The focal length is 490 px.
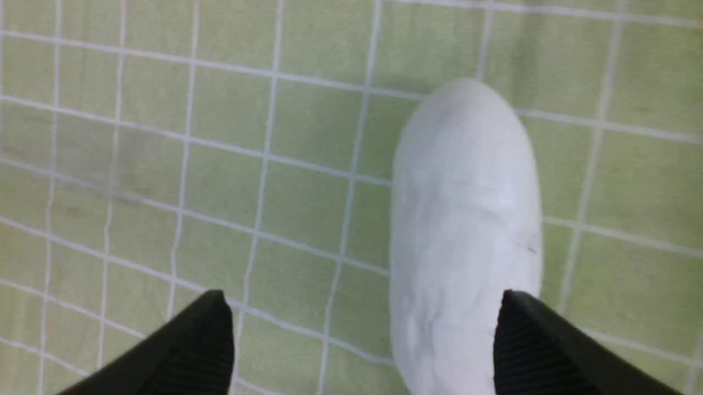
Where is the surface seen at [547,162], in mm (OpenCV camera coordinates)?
(75, -16, 193)

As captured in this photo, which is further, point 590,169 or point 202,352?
point 590,169

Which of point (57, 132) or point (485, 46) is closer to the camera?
point (485, 46)

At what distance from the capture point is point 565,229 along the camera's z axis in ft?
0.63

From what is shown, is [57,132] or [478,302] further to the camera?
[57,132]

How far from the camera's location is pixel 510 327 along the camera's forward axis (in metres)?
0.11

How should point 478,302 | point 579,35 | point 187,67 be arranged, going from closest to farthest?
1. point 478,302
2. point 579,35
3. point 187,67

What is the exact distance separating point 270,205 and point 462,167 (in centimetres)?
10.9

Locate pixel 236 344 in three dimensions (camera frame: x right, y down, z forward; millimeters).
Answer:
(-60, 72, 256)

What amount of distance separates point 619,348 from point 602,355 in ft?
0.40

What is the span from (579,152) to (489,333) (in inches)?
3.13

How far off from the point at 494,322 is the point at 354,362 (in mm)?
91

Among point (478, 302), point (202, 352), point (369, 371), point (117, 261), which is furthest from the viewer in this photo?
point (117, 261)

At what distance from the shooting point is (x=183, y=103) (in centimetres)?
25.6

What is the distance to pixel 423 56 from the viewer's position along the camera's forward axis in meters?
0.21

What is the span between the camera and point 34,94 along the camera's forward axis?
29.2 centimetres

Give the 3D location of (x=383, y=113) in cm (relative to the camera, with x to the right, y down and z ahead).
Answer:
(1.3, -3.9, 21.7)

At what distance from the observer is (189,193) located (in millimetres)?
260

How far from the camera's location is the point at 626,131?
18.2 centimetres

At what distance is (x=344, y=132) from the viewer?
225 millimetres

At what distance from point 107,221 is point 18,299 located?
93 mm

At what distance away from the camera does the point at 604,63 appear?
0.18 metres

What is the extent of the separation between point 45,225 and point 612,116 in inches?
12.02
